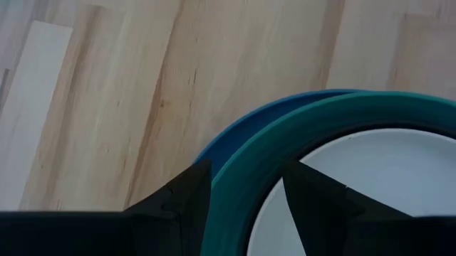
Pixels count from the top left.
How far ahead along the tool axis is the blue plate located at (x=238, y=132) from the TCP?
6.4 cm in the pointing direction.
